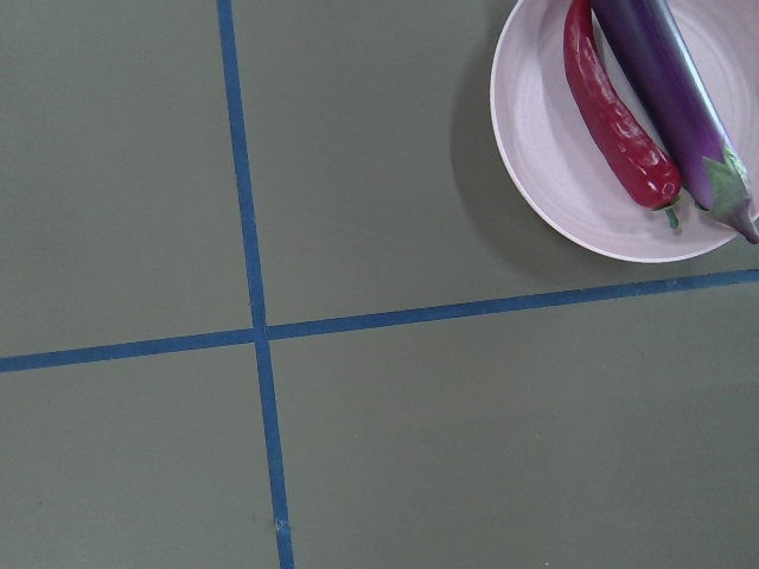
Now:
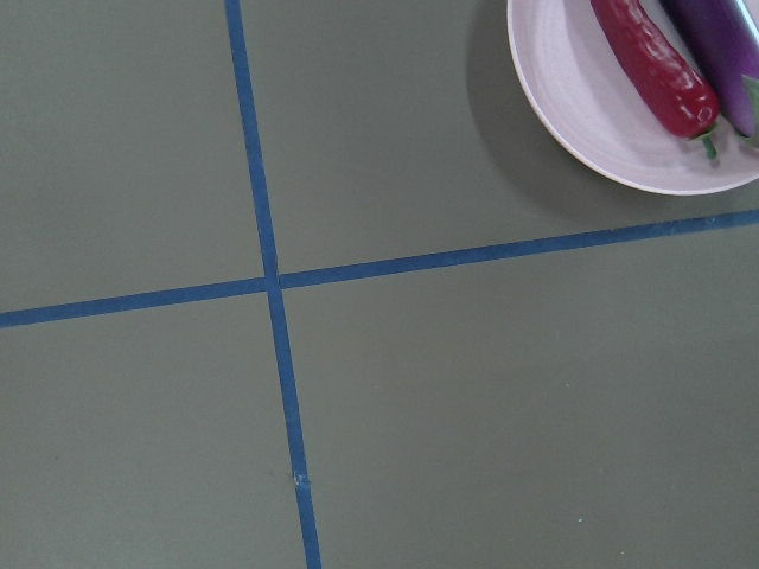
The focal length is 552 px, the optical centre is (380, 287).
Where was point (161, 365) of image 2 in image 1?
[149, 412]
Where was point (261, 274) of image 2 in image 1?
[249, 325]
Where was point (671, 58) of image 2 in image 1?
[639, 137]
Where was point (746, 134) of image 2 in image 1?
[706, 208]
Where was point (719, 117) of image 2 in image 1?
[681, 191]
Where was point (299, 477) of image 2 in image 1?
[280, 522]
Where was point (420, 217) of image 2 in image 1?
[403, 274]
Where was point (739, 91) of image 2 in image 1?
[699, 170]
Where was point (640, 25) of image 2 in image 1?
[612, 105]
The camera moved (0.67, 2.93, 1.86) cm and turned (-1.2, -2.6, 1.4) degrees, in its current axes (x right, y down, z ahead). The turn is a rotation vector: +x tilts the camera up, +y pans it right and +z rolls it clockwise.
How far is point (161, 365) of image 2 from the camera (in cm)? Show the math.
In image 1: (149, 412)
Lens distortion: small
With the camera's turn undone = (149, 412) rotated by (1.2, 2.6, -1.4) degrees = (182, 403)
Parallax in y = 403 − 365 = 38 px
Pixels from centre = 403 − 287 = 116 px
Depth = (focal length × move down − pixels from centre × move ahead) ÷ parallax = (552 × 2.93 − 116 × 1.86) ÷ 38 = (1617.36 − 215.76) ÷ 38 = 1401.6 ÷ 38 = 36.9 cm
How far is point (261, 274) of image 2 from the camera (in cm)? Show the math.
In image 1: (249, 325)
Lens distortion: small
With the camera's turn undone = (249, 325) rotated by (1.2, 2.6, -1.4) degrees = (276, 316)
Parallax in y = 316 − 274 = 42 px
Pixels from centre = 316 − 287 = 29 px
Depth = (focal length × move down − pixels from centre × move ahead) ÷ parallax = (552 × 2.93 − 29 × 1.86) ÷ 42 = (1617.36 − 53.94) ÷ 42 = 1563.42 ÷ 42 = 37.2 cm
